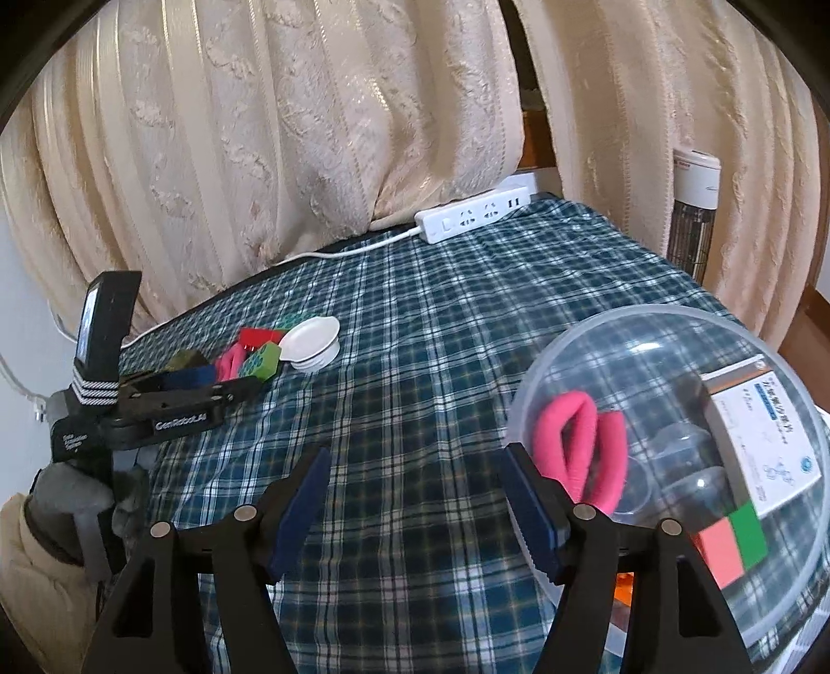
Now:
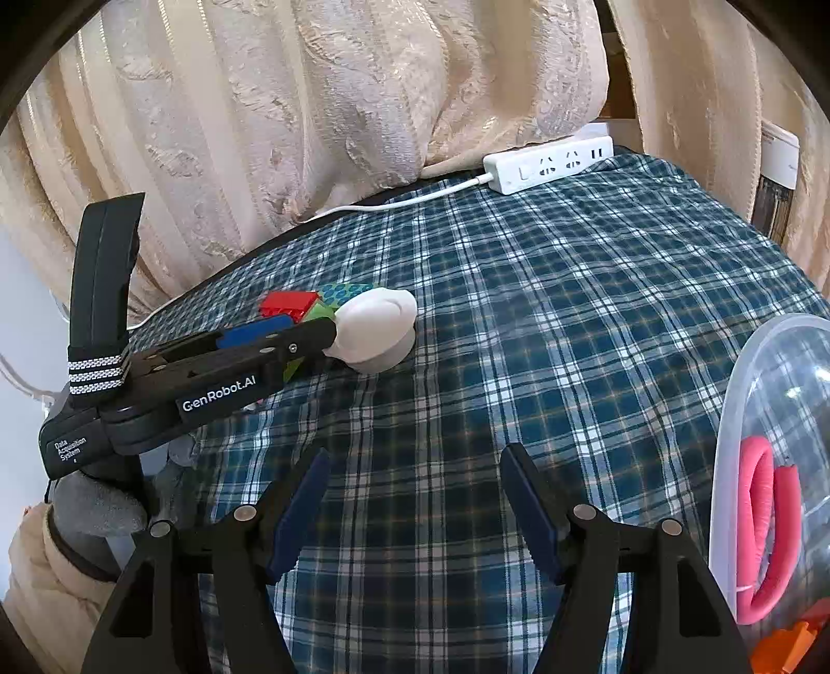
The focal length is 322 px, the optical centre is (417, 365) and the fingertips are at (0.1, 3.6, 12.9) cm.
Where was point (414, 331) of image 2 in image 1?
[338, 343]
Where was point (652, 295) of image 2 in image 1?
[516, 310]
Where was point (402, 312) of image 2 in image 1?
[330, 332]
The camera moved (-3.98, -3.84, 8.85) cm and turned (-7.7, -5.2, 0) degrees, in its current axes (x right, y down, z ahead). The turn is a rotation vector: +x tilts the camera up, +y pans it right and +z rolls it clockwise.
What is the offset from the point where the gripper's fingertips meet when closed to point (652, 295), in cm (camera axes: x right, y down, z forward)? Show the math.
Match in image 1: (516, 310)
Lens distortion: too large to triangulate
Depth ~ 16.1 cm
Right of the camera ~ 15.0 cm
Down from the camera ~ -4.5 cm
Offset = (right, down, depth) - fingertips = (15.0, -4.5, 16.1) - (0.1, 3.6, 12.9) = (14.9, -8.1, 3.2) cm
Between the fingers? no
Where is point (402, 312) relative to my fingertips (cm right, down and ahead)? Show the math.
Match in image 1: (330, 332)
Lens distortion: too large to triangulate
Depth ~ 19.0 cm
Right of the camera = (x - centre x) * depth / focal length = (402 - 417) * 19.0 / 322 = -0.9 cm
Down from the camera = (y - centre y) * depth / focal length = (312 - 365) * 19.0 / 322 = -3.1 cm
Offset = (right, down, depth) - fingertips = (-0.9, -3.1, 19.0) - (0.1, 3.6, 12.9) = (-1.0, -6.7, 6.1) cm
Between the fingers? no
